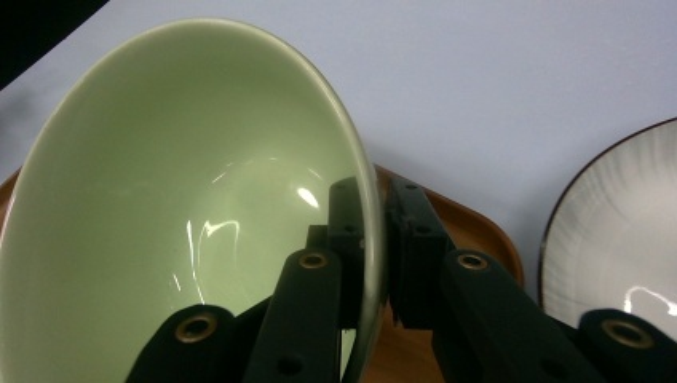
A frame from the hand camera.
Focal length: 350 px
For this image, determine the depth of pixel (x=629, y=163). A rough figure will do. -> roughly 152 millimetres
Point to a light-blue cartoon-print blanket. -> no light-blue cartoon-print blanket in this image
